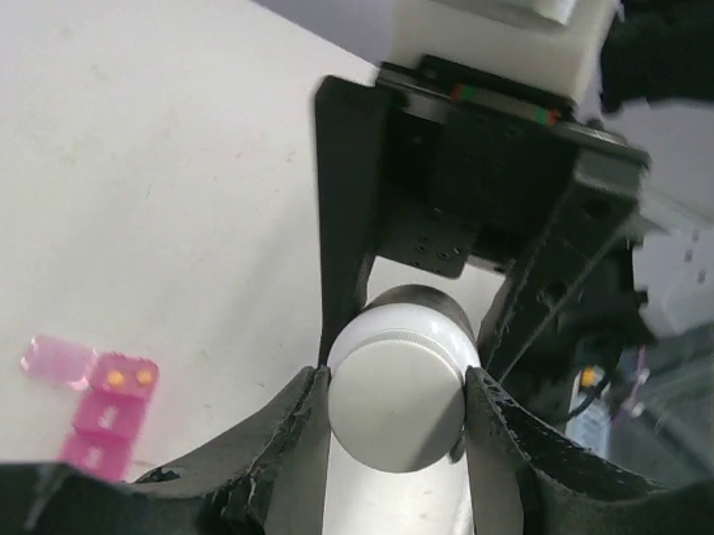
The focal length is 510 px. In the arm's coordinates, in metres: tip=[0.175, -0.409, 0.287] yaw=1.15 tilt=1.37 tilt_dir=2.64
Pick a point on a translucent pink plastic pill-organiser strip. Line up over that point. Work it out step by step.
Translucent pink plastic pill-organiser strip: at (117, 383)
Going straight down, the gripper lands at: (400, 379)
Error right in the picture ≈ -0.121 m
Error up in the picture ≈ 0.066 m
Picture right, in the arm's axes = (cos(yaw), sin(yaw)) = (cos(1.15), sin(1.15)) = (0.408, 0.913)
Picture up, in the arm's axes = (-sin(yaw), cos(yaw)) = (-0.913, 0.408)
Move = error right × picture right + error up × picture up = -0.121 × (0.408, 0.913) + 0.066 × (-0.913, 0.408) = (-0.110, -0.084) m
Target = tip + move = (0.175, -0.409) + (-0.110, -0.084) = (0.065, -0.493) m
Length of the move = √((-0.110)² + (-0.084)²) = 0.138 m
Lined up already (within 0.02 m)? 0.138 ≥ 0.02, so no
